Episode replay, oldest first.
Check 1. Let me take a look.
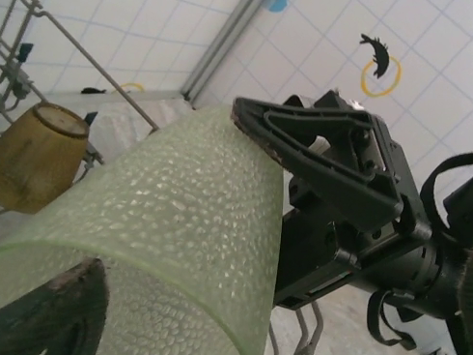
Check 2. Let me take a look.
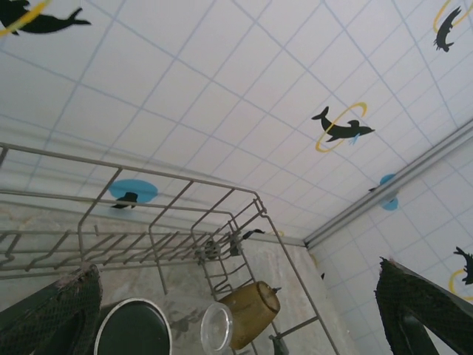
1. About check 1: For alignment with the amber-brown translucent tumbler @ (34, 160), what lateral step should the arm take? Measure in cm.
20.5 cm to the left.
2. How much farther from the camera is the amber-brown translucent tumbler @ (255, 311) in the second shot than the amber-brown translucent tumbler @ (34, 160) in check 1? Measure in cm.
8.1 cm.
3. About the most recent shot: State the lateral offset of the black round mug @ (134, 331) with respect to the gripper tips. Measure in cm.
9.0 cm to the left.
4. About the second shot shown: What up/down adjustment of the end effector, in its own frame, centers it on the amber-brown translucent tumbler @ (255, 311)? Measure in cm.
26.7 cm down.
